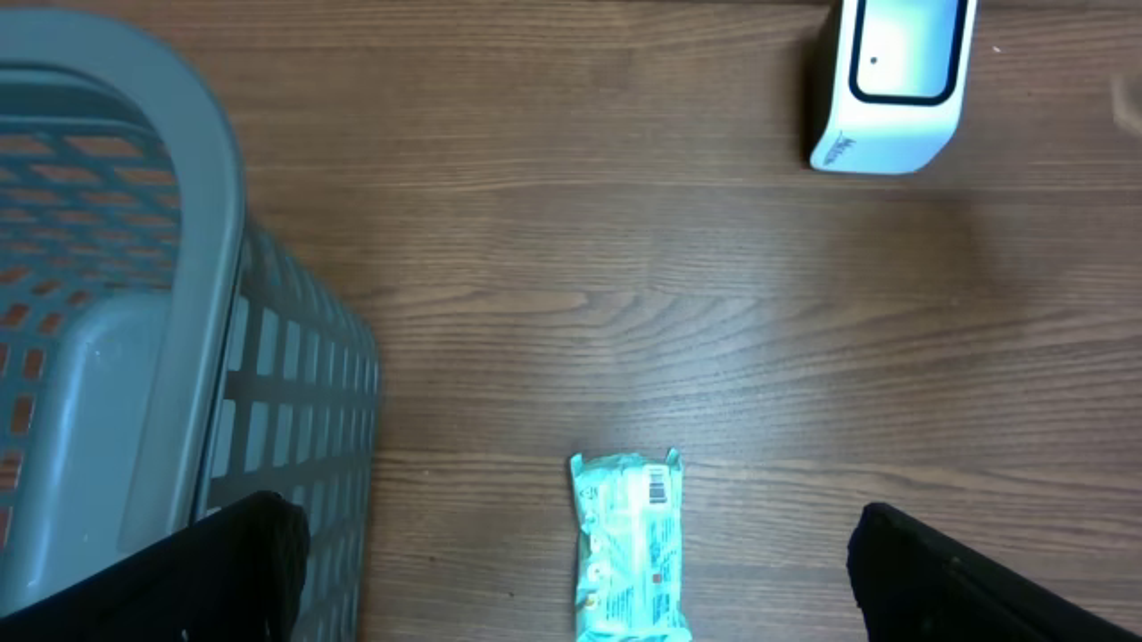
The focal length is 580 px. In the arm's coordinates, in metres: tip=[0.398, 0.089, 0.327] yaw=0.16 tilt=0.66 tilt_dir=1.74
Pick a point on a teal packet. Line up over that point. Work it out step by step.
Teal packet: at (628, 487)
Where the gripper would land: (574, 462)
Offset right in the image ≈ 0.037 m
Offset up in the image ≈ -0.016 m
Image right, in the arm's axes = (cos(yaw), sin(yaw)) = (cos(0.16), sin(0.16)) = (0.987, 0.159)
Image up, in the arm's axes = (-sin(yaw), cos(yaw)) = (-0.159, 0.987)
Move = offset right * image right + offset up * image up = 0.037 * (0.987, 0.159) + (-0.016) * (-0.159, 0.987) = (0.039, -0.010) m
Goal = tip + move = (0.398, 0.089) + (0.039, -0.010) = (0.437, 0.079) m
Length of the move = sqrt(0.039^2 + (-0.010)^2) = 0.040 m
Lined up before moving (within 0.02 m)? 0.040 >= 0.02, so no
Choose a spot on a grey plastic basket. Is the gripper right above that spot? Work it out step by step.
Grey plastic basket: at (191, 371)
Where the gripper would land: (574, 462)
Offset right in the image ≈ -0.099 m
Offset up in the image ≈ 0.030 m
Image right, in the arm's axes = (cos(yaw), sin(yaw)) = (cos(0.16), sin(0.16)) = (0.987, 0.159)
Image up, in the arm's axes = (-sin(yaw), cos(yaw)) = (-0.159, 0.987)
Move = offset right * image right + offset up * image up = -0.099 * (0.987, 0.159) + 0.030 * (-0.159, 0.987) = (-0.102, 0.014) m
Goal = tip + move = (0.398, 0.089) + (-0.102, 0.014) = (0.296, 0.103) m
Length of the move = sqrt((-0.102)^2 + 0.014^2) = 0.103 m
Lined up (within 0.02 m)? 0.103 >= 0.02, so no
